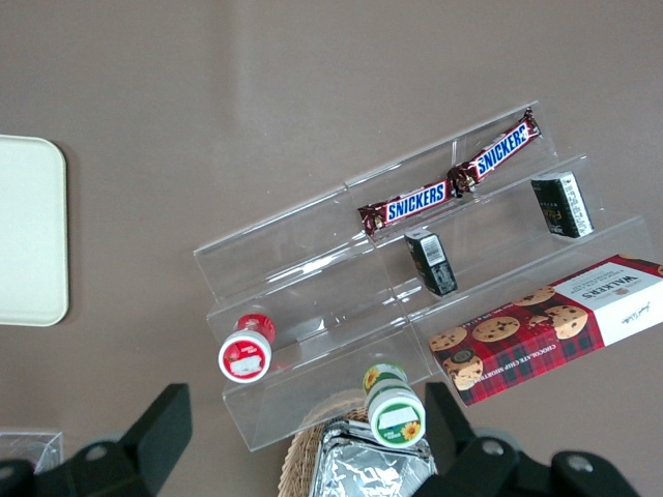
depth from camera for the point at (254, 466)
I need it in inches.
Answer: approx. 24.2 in
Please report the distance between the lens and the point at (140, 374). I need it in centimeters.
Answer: approx. 58.8 cm
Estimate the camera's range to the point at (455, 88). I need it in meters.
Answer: approx. 0.562 m
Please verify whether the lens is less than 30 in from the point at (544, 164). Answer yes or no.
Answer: yes
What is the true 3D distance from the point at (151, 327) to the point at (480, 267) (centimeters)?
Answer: approx. 47.3 cm
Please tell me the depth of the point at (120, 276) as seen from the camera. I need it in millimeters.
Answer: approx. 570 mm
